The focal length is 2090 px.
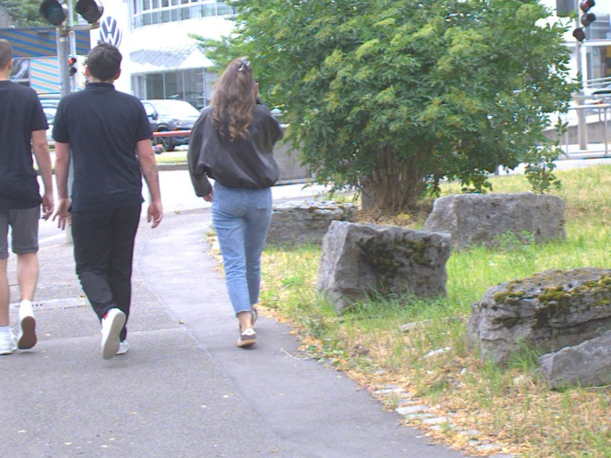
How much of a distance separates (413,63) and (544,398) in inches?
383

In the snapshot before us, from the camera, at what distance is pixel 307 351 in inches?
458

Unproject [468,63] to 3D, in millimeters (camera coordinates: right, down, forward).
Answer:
(1475, -1496, 18899)

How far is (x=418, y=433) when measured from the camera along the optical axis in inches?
364

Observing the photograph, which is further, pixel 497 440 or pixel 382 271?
pixel 382 271

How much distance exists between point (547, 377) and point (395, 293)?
8.40ft

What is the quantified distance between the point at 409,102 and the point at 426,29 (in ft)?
2.70

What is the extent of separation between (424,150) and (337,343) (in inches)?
324

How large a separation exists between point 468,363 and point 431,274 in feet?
6.07

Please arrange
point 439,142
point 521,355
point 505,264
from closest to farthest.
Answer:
point 521,355
point 505,264
point 439,142

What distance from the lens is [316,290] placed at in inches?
552

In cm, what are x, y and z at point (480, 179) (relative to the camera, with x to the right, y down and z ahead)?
(170, -47, 2020)

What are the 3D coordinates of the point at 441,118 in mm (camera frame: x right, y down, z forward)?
(1232, -996, 18883)

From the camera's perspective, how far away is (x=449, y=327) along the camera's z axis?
446 inches

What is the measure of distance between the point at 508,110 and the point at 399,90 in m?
1.07

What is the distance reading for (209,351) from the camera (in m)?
11.8

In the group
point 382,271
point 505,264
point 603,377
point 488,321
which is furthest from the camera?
point 505,264

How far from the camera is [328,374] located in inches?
429

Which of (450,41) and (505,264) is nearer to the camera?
(505,264)

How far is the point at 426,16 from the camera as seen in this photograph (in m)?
19.7

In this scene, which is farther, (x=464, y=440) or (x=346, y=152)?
(x=346, y=152)

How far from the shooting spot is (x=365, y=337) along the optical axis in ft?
38.4

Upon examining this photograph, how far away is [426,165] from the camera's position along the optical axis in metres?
19.8
